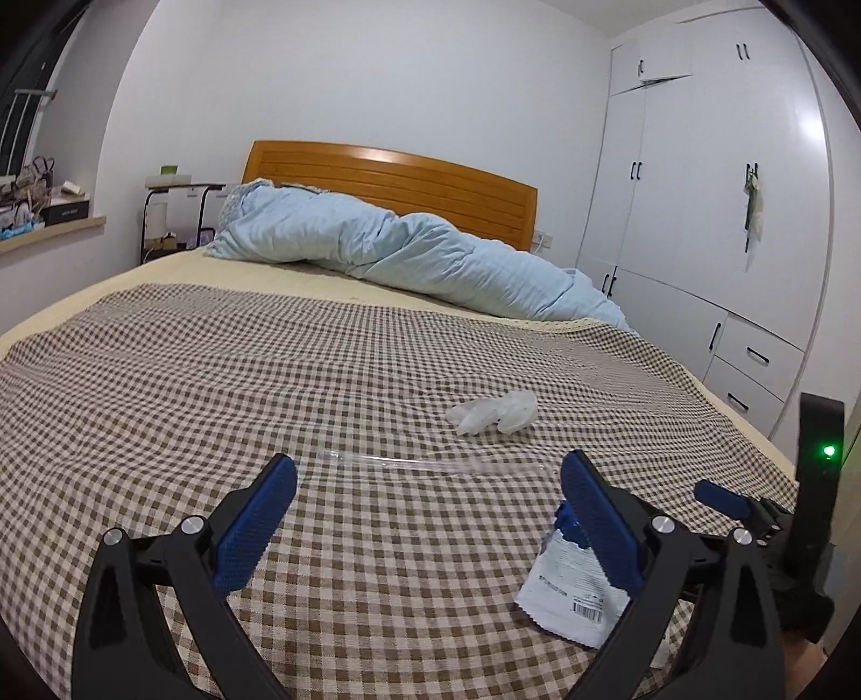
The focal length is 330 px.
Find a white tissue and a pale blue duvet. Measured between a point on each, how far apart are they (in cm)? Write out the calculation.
White tissue: pixel (512, 412), depth ≈ 34.5 cm
Pale blue duvet: pixel (420, 253), depth ≈ 84.4 cm
Gap in the image plane ≈ 36.0 cm
Depth gap = 84.4 - 34.5 = 49.9 cm
Straight-line distance = √(gap in the image plane² + depth gap²) = √(36.0² + 49.9²) = 61.5 cm
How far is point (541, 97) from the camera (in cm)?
158.0
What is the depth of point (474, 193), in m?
1.752
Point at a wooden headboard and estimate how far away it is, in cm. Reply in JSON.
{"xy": [485, 205], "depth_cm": 178.9}
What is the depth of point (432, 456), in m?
0.297
